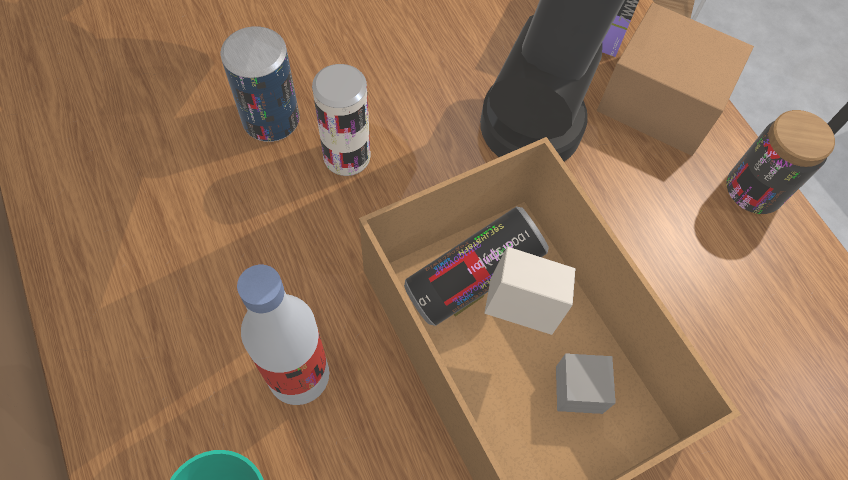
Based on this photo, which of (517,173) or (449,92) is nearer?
(517,173)

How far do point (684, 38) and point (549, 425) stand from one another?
45.0 cm

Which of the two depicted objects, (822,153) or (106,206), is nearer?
(822,153)

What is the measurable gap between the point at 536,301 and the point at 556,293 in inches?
0.71

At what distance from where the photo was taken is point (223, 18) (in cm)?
89.4

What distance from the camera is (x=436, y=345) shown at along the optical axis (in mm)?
715

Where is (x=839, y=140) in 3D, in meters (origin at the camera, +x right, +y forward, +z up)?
(1.073, 1.842, 0.257)

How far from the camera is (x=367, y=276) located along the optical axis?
74.2cm

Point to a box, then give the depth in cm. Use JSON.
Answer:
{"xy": [674, 78], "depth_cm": 76.9}

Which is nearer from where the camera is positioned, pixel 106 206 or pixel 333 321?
pixel 333 321

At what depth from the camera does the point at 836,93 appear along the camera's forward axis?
191.0 centimetres

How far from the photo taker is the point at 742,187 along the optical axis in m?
0.78

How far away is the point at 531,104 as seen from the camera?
0.73 metres

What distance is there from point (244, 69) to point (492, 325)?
1.172ft

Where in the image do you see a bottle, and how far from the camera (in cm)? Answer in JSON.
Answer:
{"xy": [282, 337], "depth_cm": 54.2}

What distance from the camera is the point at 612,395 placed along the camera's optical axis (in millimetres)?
655

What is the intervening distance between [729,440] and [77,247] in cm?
68.7

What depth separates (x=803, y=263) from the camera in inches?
30.53

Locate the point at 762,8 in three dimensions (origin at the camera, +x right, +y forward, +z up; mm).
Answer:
(965, 2034, 660)
